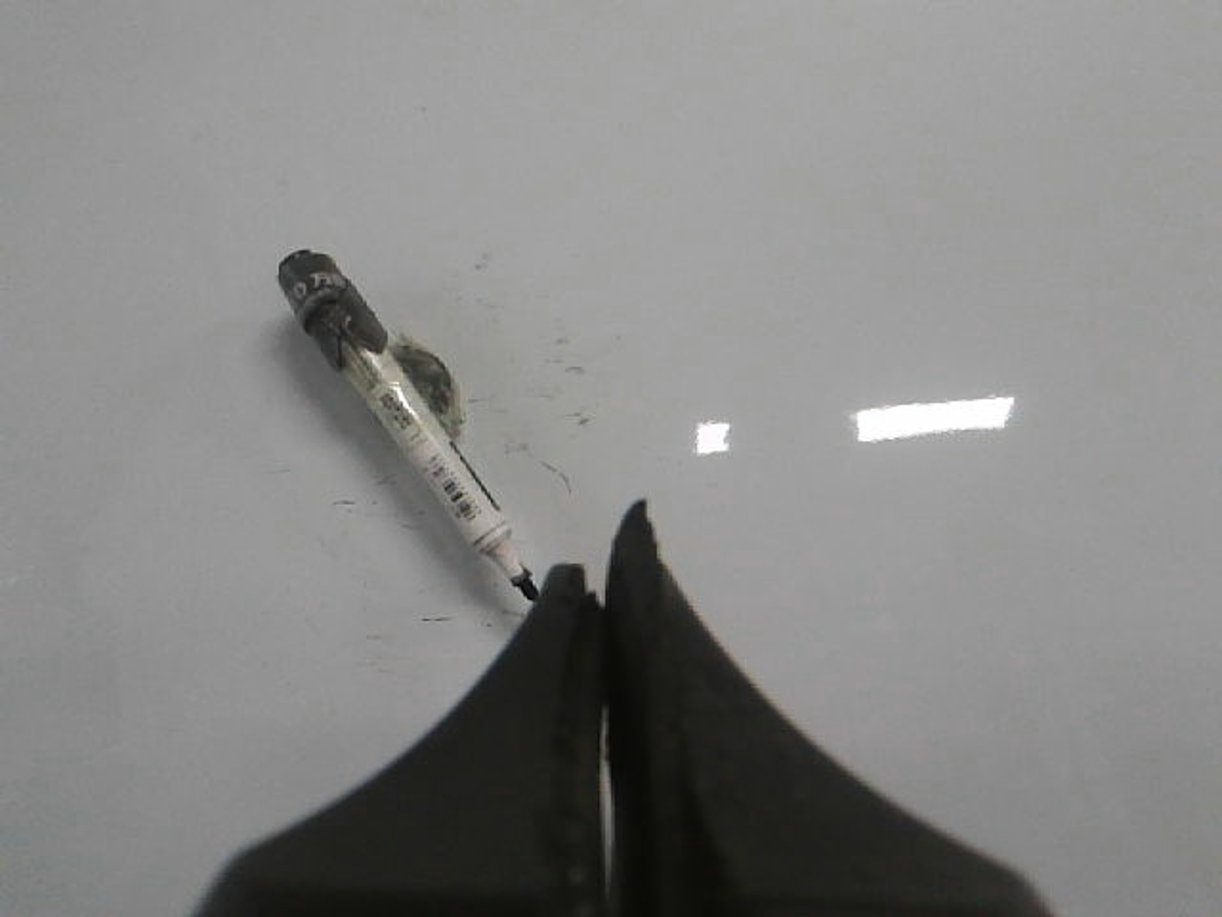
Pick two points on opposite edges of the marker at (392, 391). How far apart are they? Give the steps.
Real size ≈ 13.2 cm
Edges: (289, 254), (532, 578)
Apparent size = sqrt((532 - 289)^2 + (578 - 254)^2) = 405 px
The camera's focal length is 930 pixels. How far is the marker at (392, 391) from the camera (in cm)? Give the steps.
Depth = focal length * real size / apparent size = 930 * 13.2 / 405 = 30.3 cm
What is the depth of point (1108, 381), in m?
0.32
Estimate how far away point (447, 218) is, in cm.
33.7
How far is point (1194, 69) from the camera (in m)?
0.34
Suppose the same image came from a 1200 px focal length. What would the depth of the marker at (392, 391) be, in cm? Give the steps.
Depth = focal length * real size / apparent size = 1200 * 13.2 / 405 = 39.1 cm
